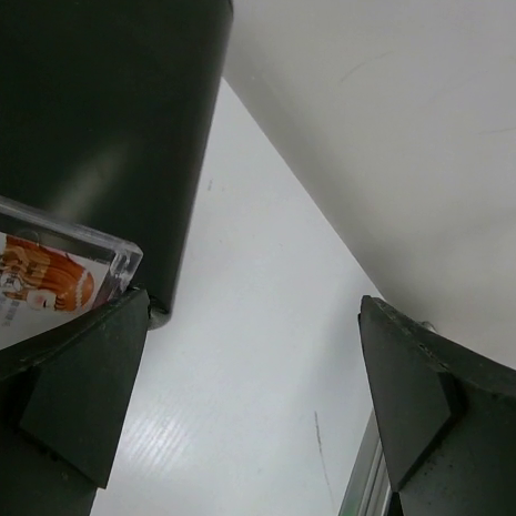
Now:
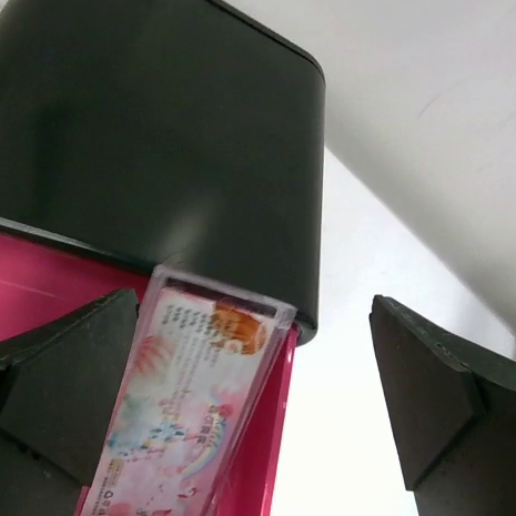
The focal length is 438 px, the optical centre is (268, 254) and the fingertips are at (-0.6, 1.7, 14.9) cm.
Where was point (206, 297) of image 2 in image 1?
out of view
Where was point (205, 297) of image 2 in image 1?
out of view
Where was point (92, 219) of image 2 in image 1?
out of view
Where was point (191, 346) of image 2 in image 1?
out of view
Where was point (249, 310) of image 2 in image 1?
[66, 249]
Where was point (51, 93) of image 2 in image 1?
out of view
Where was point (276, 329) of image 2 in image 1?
[111, 277]
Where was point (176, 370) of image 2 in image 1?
out of view
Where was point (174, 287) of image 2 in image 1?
out of view
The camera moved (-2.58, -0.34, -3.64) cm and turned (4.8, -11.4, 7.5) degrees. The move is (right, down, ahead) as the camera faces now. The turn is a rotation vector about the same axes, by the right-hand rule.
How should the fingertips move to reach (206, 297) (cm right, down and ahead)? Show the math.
In image 1: out of view, so can't triangulate
Depth ≈ 17.2 cm
Right of the camera = (x − centre x) × depth / focal length = (206 − 268) × 17.2 / 438 = -2.4 cm
Down from the camera = (y − centre y) × depth / focal length = (297 − 254) × 17.2 / 438 = 1.7 cm
From the fingertips = (right, down, depth) − fingertips = (-2.4, 1.7, 17.2) − (-0.6, 1.7, 14.9) = (-1.8, 0.0, 2.3) cm
Between the fingers? maybe
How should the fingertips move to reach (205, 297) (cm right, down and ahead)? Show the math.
In image 1: out of view, so can't triangulate
Depth ≈ 17.2 cm
Right of the camera = (x − centre x) × depth / focal length = (205 − 268) × 17.2 / 438 = -2.5 cm
Down from the camera = (y − centre y) × depth / focal length = (297 − 254) × 17.2 / 438 = 1.7 cm
From the fingertips = (right, down, depth) − fingertips = (-2.5, 1.7, 17.2) − (-0.6, 1.7, 14.9) = (-1.9, 0.0, 2.3) cm
Between the fingers? maybe
